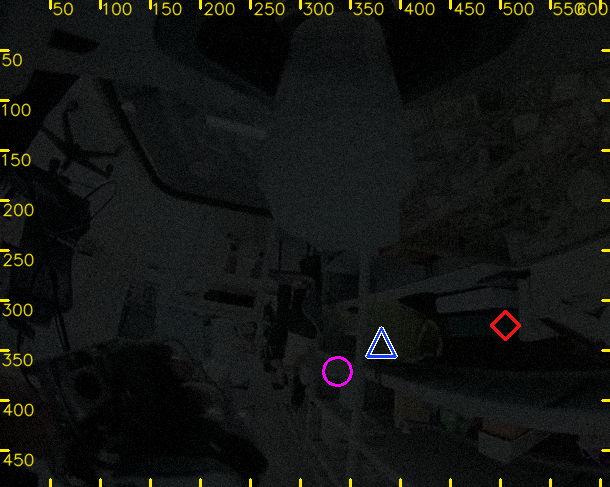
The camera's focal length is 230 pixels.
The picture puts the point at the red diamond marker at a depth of 59.7 cm.
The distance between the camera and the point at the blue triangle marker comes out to 113.3 cm.
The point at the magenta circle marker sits 175.9 cm from the camera.
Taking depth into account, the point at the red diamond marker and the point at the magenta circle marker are 144.4 cm apart.
